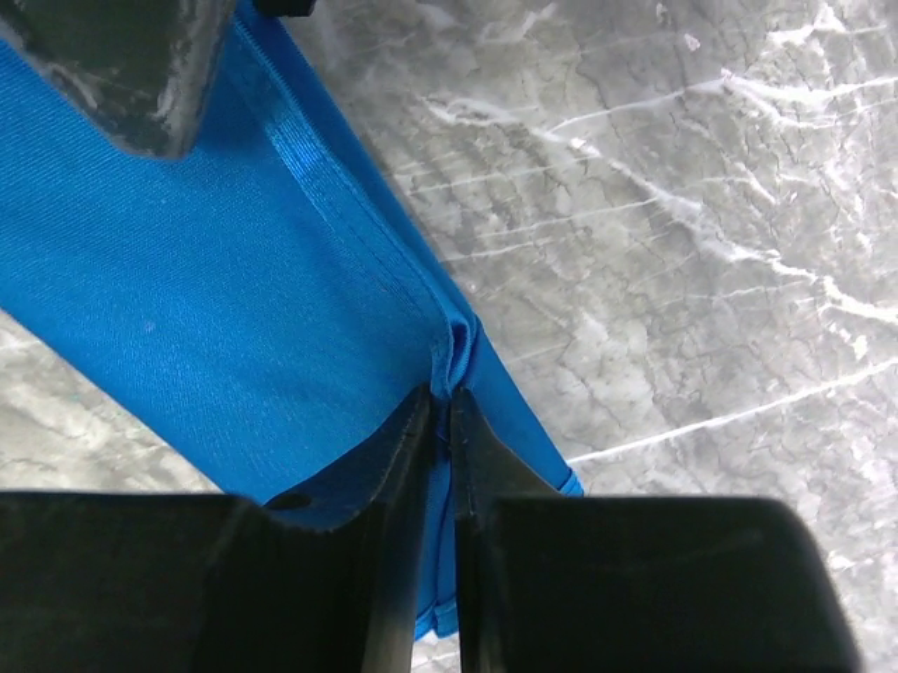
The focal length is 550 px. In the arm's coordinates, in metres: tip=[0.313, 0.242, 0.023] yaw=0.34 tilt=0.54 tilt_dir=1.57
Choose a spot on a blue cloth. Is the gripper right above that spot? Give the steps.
Blue cloth: pixel (247, 290)
Going straight down, the gripper lands at: (434, 386)
Gap right in the image ≈ -0.046 m
Gap up in the image ≈ 0.032 m
Image right, in the arm's axes = (cos(yaw), sin(yaw)) = (cos(0.34), sin(0.34)) = (0.943, 0.333)
Image up, in the arm's axes = (-sin(yaw), cos(yaw)) = (-0.333, 0.943)
Move = gap right * image right + gap up * image up = -0.046 * (0.943, 0.333) + 0.032 * (-0.333, 0.943) = (-0.054, 0.015) m
Goal = tip + move = (0.313, 0.242) + (-0.054, 0.015) = (0.259, 0.257) m
Distance to move = sqrt((-0.054)^2 + 0.015^2) = 0.056 m
Lined up (within 0.02 m)? 0.056 >= 0.02, so no
